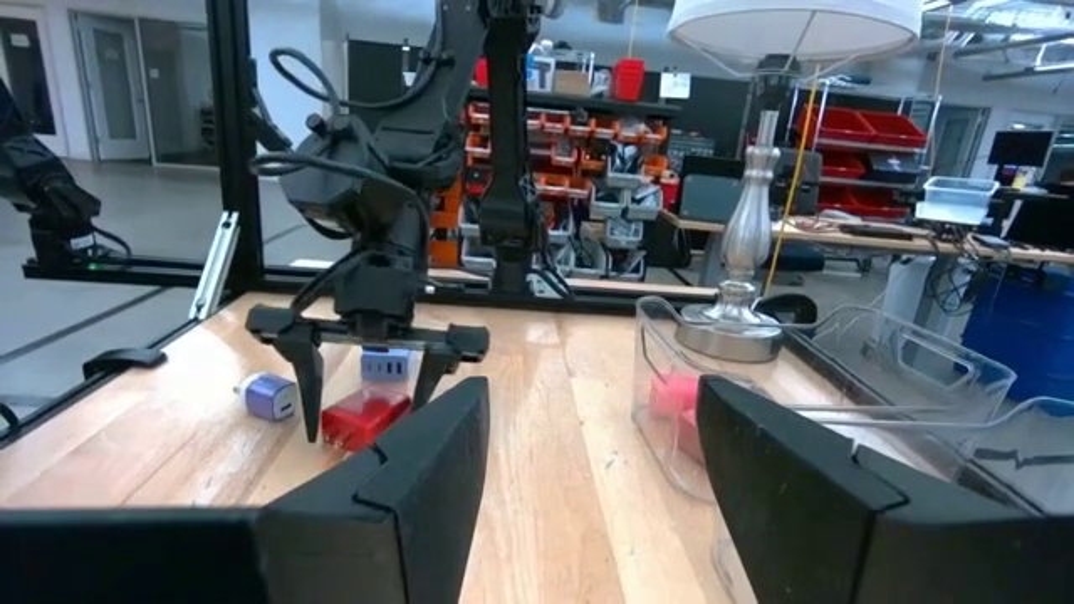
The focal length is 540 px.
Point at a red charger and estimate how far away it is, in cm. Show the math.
Position in the image: (359, 418)
Edge pixels: (324, 439), (405, 395)
Apparent span = √((405 − 324)² + (439 − 395)²) = 92 px
Real span ≈ 6.9 cm
Distance = focal length × real span / apparent span = 540 × 6.9 / 92 = 40.5 cm
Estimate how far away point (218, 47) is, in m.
0.63
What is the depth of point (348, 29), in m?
4.42
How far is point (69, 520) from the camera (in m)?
0.04
